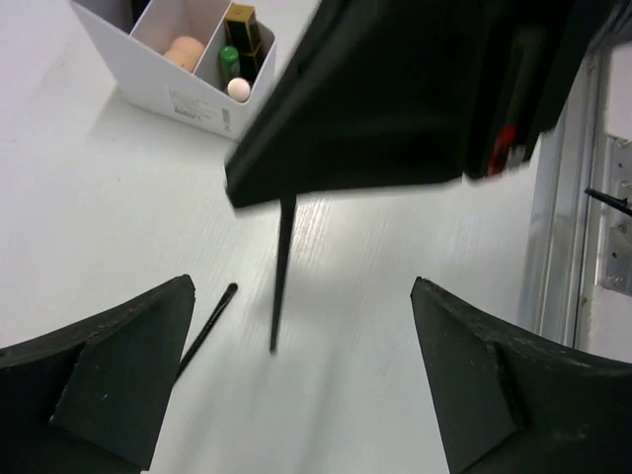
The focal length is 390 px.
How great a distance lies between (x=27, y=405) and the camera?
66 mm

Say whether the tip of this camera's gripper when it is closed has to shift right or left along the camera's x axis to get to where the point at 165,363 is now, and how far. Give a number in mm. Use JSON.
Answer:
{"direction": "left", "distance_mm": 43}

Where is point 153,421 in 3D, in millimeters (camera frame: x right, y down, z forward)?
(-50, 55, 115)

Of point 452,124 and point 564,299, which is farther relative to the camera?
point 564,299

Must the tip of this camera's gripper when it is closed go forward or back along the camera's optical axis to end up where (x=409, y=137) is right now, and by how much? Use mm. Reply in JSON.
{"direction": "back", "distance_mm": 23}

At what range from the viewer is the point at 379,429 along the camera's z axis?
35.9 cm

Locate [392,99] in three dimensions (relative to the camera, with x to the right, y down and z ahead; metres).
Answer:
(0.022, -0.042, 0.117)

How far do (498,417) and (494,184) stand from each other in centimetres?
42.0

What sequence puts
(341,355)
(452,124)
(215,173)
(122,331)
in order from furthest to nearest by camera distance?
1. (215,173)
2. (341,355)
3. (452,124)
4. (122,331)

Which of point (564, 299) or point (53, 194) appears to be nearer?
point (53, 194)

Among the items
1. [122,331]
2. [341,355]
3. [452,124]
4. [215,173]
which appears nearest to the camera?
[122,331]

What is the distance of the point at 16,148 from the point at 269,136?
40.2 cm

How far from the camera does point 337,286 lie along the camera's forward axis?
39.2 centimetres

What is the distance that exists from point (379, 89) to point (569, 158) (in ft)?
1.592

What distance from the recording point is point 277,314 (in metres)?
0.370

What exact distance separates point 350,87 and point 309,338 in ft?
0.980

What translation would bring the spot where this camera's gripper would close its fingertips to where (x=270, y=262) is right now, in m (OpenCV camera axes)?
(-0.043, 0.006, 0.241)

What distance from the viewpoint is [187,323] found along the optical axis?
14.4 centimetres

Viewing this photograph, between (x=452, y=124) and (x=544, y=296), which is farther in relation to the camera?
(x=544, y=296)

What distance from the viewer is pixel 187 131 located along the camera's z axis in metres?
0.420

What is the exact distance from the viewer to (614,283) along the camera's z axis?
0.429 meters

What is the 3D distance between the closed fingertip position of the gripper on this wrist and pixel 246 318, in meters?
0.239

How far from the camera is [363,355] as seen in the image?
0.376 metres

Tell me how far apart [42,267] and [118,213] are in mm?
82

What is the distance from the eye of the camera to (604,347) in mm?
408

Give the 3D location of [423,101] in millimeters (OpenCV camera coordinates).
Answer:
(32, -42, 119)

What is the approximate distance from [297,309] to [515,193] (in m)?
0.289
